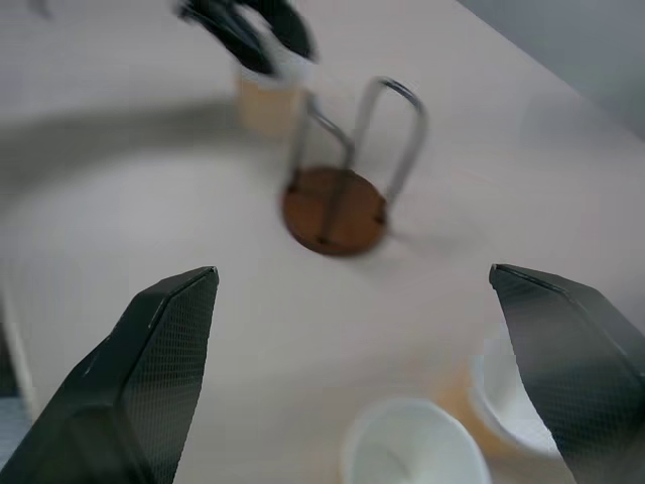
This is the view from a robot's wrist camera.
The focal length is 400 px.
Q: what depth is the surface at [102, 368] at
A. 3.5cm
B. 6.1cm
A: B
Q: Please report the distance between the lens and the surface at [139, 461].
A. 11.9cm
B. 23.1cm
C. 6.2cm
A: C
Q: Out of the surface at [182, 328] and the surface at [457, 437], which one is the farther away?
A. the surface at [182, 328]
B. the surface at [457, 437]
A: B
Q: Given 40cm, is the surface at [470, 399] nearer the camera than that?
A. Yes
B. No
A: A
